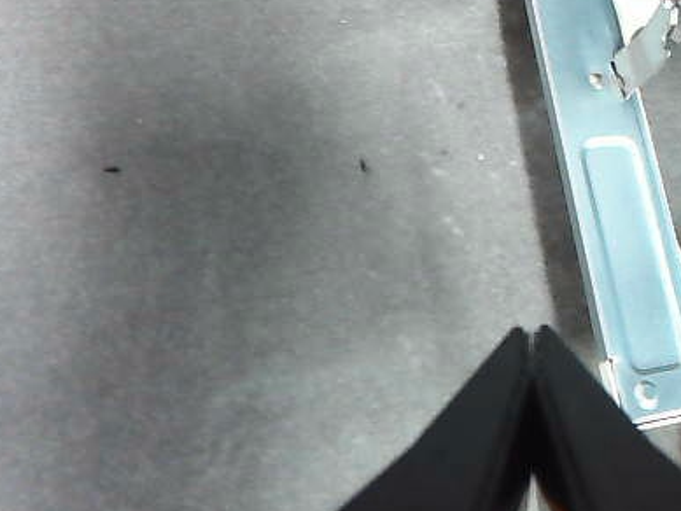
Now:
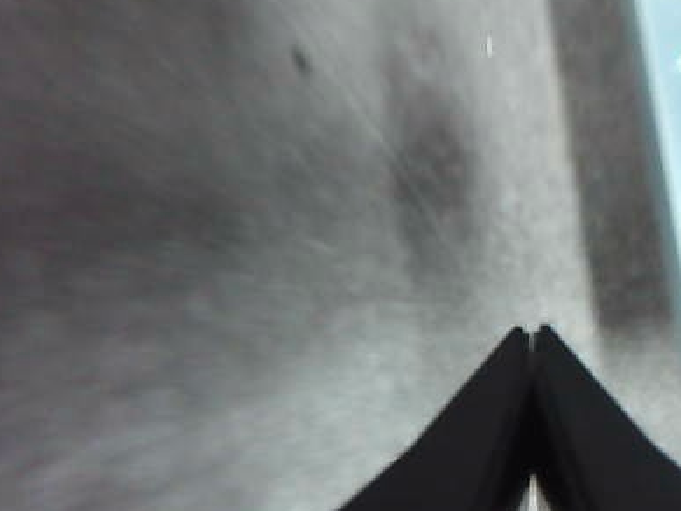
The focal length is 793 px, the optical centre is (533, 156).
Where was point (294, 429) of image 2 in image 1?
[358, 387]
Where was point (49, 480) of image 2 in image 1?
[214, 405]
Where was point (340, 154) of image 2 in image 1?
[387, 221]
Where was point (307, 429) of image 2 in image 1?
[365, 387]
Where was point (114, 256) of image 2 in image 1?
[255, 276]
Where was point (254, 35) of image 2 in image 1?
[337, 152]
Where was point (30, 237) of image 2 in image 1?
[210, 264]
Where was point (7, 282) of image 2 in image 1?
[197, 289]
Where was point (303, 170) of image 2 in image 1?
[365, 230]
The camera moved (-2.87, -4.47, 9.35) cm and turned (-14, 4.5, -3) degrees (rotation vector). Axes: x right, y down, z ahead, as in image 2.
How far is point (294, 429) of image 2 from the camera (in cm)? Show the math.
In image 1: (358, 387)
Lens distortion: small
Corrected for the turn = (358, 387) rotated by (14, -4.5, 3) degrees = (293, 179)
Disparity in y = 179 - 429 = -250 px
Pixels from centre = 179 - 156 = 23 px
Depth = (focal length · move down - pixels from centre · move ahead) / disparity = (793 · (-4.47) - 23 · 9.35) / (-250) = (-3544.71 - 215.05) / (-250) = -3759.76 / (-250) = 15.0 cm
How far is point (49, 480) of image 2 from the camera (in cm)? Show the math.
In image 1: (214, 405)
Lens distortion: small
Corrected for the turn = (214, 405) rotated by (14, -4.5, 3) degrees = (147, 190)
Disparity in y = 190 - 480 = -290 px
Pixels from centre = 190 - 156 = 34 px
Depth = (focal length · move down - pixels from centre · move ahead) / disparity = (793 · (-4.47) - 34 · 9.35) / (-290) = (-3544.71 - 317.9) / (-290) = -3862.61 / (-290) = 13.3 cm
